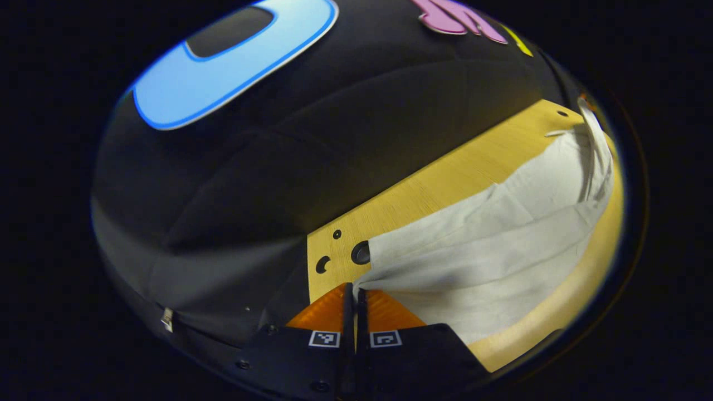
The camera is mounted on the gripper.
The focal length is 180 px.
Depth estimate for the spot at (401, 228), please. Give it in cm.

approx. 30.6 centimeters

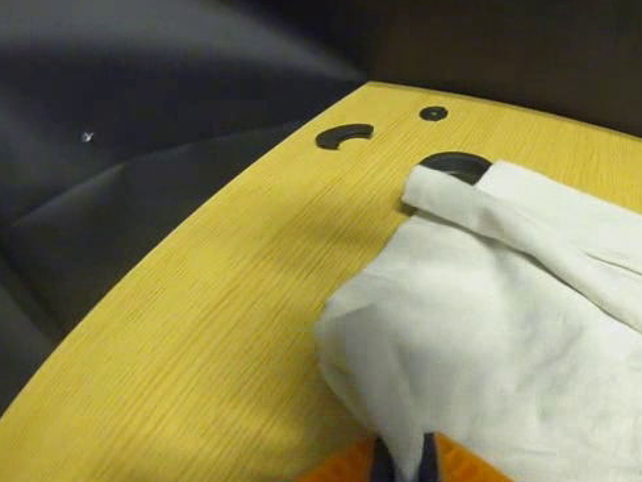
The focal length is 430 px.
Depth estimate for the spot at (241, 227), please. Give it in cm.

approx. 25.2 centimeters

